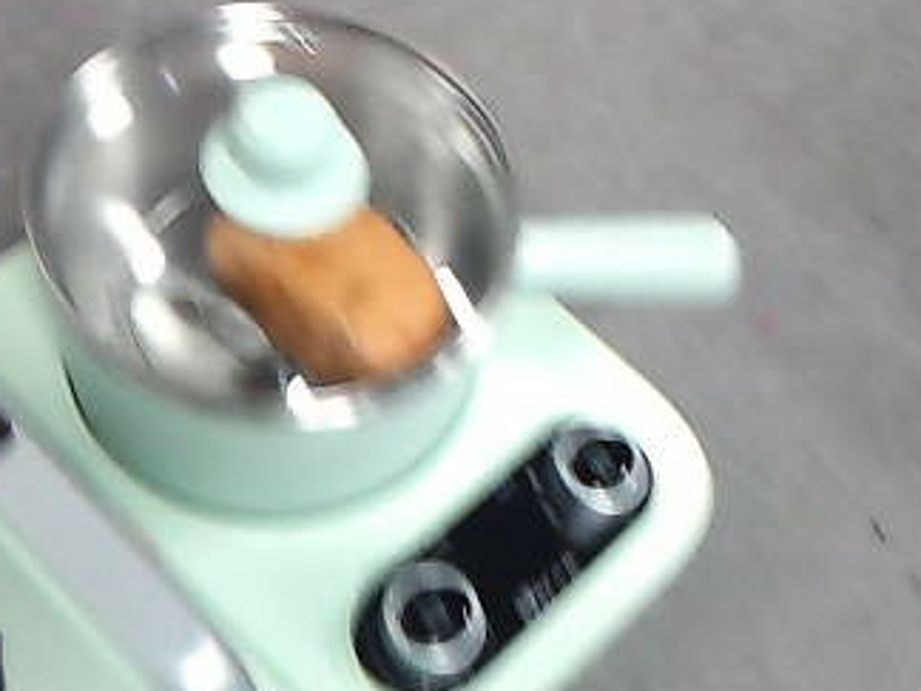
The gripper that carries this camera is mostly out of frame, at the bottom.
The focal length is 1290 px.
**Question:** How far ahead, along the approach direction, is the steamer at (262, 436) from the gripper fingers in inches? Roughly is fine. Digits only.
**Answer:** 10

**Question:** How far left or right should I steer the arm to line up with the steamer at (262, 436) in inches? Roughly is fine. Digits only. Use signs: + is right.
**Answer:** -3

